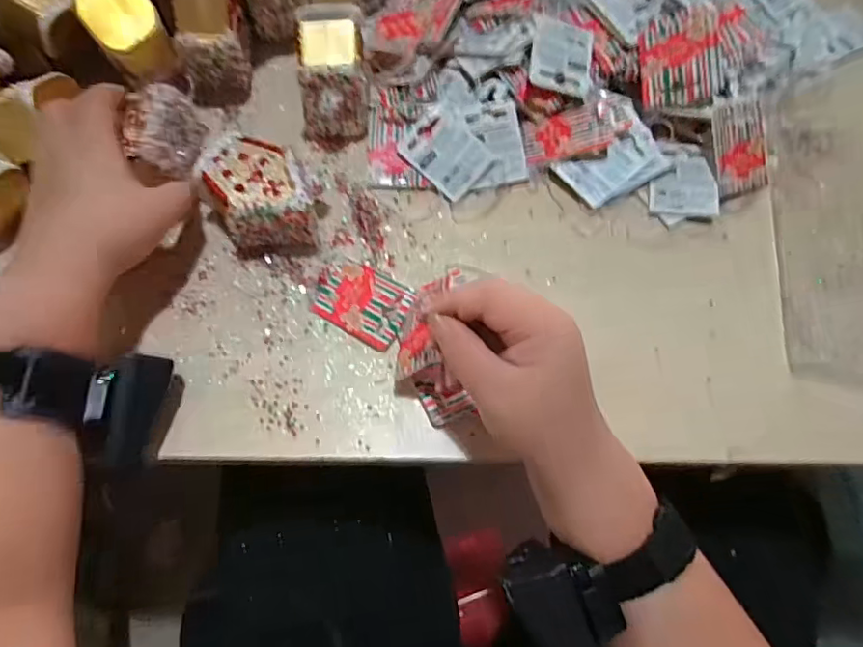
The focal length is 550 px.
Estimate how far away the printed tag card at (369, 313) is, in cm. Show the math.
Opposite edges: (319, 276), (403, 325)
Actual size ≈ 6.4 cm
Apparent size = √((403 - 319)² + (325 - 276)²) = 97 px
Distance from the camera = focal length × actual size / apparent size = 550 × 6.4 / 97 = 36.3 cm
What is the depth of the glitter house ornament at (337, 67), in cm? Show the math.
Opposite edges: (323, 4), (342, 146)
Actual size ≈ 10.4 cm
Apparent size = √((342 - 323)² + (146 - 4)²) = 143 px
Distance from the camera = focal length × actual size / apparent size = 550 × 10.4 / 143 = 40.0 cm
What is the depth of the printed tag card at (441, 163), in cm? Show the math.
Opposite edges: (414, 127), (476, 186)
Actual size ≈ 6.1 cm
Apparent size = √((476 - 414)² + (186 - 127)²) = 86 px
Distance from the camera = focal length × actual size / apparent size = 550 × 6.1 / 86 = 39.0 cm
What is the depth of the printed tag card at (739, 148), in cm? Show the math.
Opposite edges: (733, 100), (745, 194)
Actual size ≈ 6.7 cm
Apparent size = √((745 - 733)² + (194 - 100)²) = 95 px
Distance from the camera = focal length × actual size / apparent size = 550 × 6.7 / 95 = 38.8 cm
